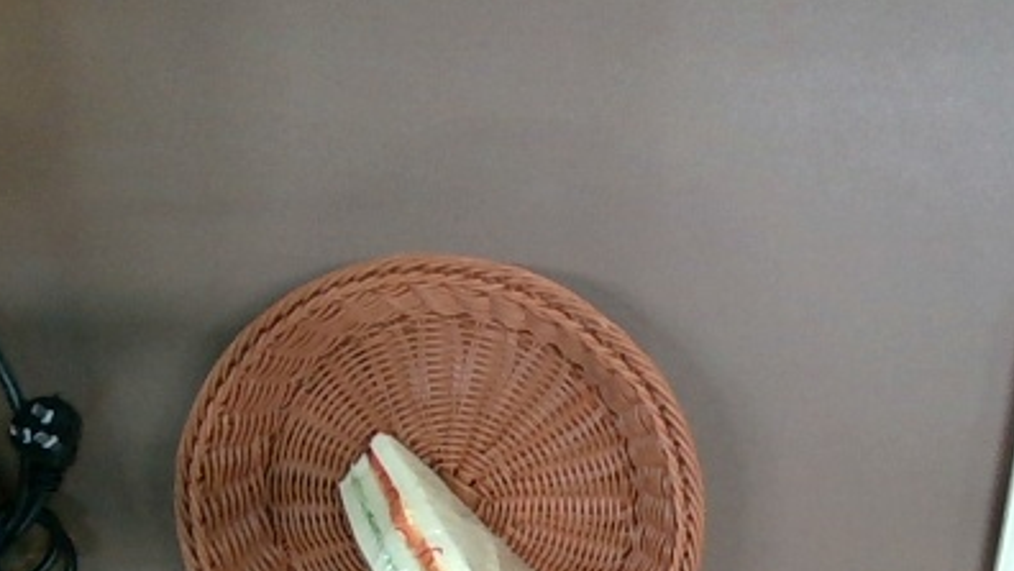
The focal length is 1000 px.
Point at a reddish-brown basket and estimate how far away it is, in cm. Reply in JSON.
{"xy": [480, 362], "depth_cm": 56.8}
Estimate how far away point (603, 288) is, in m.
0.576
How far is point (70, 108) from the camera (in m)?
0.550
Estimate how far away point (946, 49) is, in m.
0.546
